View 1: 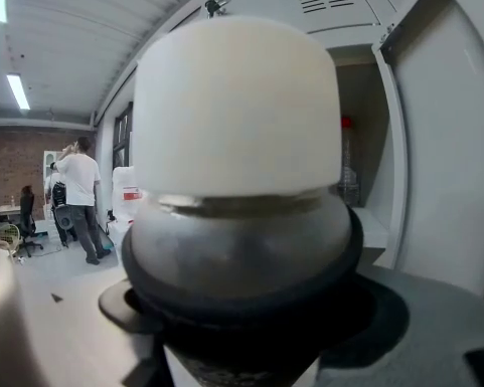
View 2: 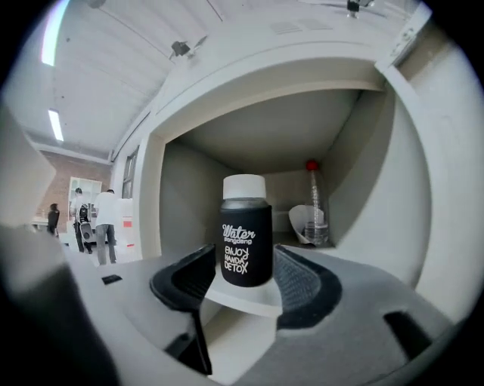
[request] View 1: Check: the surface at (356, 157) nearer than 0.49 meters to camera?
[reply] yes
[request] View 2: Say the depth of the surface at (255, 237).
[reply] approximately 0.136 meters
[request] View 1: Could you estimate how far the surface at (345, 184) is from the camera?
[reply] approximately 0.355 meters
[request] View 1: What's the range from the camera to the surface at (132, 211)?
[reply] approximately 1.084 meters
